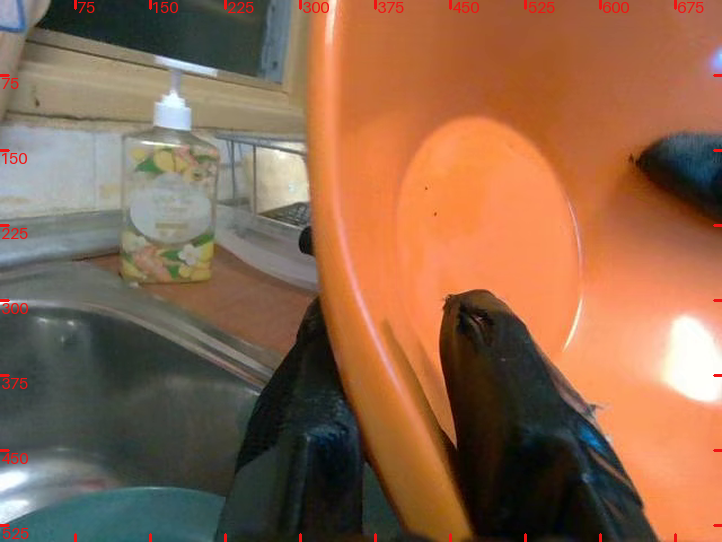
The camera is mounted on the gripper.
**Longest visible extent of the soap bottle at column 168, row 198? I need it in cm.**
16.2 cm

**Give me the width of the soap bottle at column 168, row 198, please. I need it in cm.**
7.3 cm

